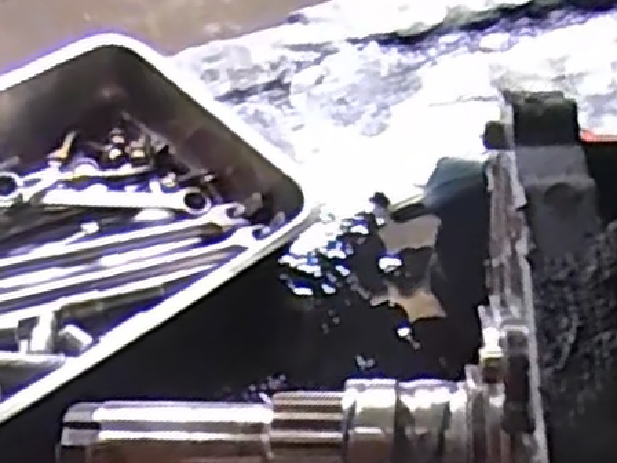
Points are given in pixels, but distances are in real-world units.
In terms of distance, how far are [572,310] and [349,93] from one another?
2.220 ft

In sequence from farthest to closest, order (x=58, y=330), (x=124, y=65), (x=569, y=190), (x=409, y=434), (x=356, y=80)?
1. (x=356, y=80)
2. (x=124, y=65)
3. (x=58, y=330)
4. (x=409, y=434)
5. (x=569, y=190)

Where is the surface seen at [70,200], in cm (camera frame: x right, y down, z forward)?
(-19.6, -2.6, 80.8)

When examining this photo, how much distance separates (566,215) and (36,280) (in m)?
0.536

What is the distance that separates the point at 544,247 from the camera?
0.309 m

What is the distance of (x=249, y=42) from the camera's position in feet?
3.212

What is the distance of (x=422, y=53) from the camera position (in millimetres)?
993

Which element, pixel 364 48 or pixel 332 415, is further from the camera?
pixel 364 48

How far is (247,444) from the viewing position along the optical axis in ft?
1.459

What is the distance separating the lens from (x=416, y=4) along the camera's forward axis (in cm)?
103.8

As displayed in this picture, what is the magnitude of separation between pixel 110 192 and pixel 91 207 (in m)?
0.021

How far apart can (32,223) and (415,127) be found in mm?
358

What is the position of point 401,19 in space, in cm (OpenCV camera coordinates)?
(9.5, -21.6, 101.7)

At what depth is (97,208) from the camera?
810 millimetres

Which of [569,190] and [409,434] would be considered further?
[409,434]

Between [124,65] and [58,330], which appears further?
[124,65]

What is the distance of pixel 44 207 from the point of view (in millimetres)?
800

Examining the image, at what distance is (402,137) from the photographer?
908mm

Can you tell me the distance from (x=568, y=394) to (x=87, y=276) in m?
0.554

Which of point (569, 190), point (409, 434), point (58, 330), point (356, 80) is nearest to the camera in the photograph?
point (569, 190)

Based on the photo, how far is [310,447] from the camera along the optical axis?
0.429 meters

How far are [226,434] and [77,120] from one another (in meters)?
0.479

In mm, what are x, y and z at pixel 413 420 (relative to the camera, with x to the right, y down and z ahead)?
(46, 83, 434)
